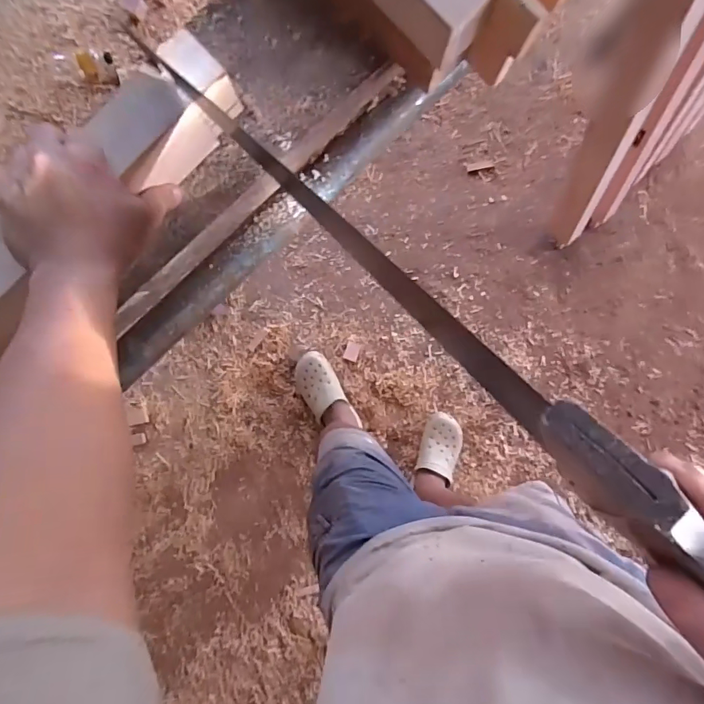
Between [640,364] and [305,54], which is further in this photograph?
[640,364]

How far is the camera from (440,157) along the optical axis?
1236 millimetres

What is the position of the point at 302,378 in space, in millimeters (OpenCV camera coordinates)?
(-134, 73, 1227)

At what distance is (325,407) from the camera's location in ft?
3.94

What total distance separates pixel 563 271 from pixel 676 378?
1.402ft

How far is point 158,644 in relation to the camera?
1.25 m

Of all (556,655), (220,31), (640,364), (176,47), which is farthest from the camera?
(640,364)

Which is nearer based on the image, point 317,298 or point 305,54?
point 305,54

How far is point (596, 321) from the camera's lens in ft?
4.08

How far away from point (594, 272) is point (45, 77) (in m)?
1.60

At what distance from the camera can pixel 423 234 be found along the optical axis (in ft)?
4.09

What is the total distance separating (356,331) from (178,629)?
984mm

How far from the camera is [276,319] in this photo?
4.153 feet

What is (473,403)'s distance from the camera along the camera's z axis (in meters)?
1.27

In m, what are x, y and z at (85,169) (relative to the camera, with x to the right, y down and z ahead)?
(-0.204, -0.140, 0.344)

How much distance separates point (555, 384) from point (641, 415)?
0.25 meters

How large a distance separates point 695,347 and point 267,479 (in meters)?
1.24

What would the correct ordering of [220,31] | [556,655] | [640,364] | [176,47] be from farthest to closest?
[640,364] > [220,31] > [176,47] > [556,655]

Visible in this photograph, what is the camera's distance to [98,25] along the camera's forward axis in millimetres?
1219

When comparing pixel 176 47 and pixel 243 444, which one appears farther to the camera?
pixel 243 444

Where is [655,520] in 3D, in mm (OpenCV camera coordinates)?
(143, 79, 212)

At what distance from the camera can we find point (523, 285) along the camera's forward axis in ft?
4.09

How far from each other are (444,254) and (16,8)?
4.440 feet
